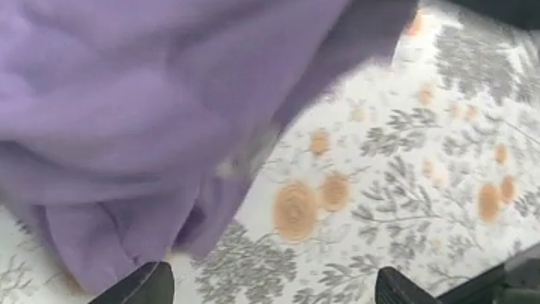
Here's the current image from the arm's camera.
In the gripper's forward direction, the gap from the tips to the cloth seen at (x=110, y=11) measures 123 mm.
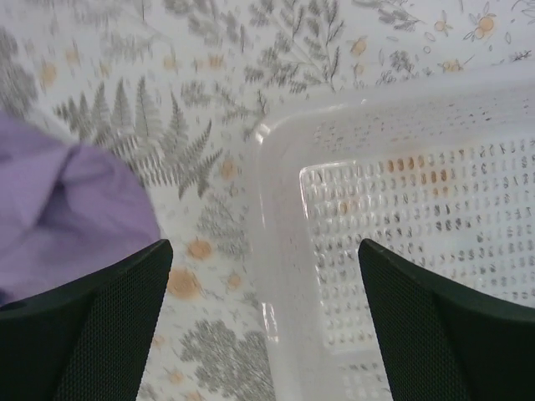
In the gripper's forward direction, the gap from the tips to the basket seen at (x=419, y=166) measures 143 mm.
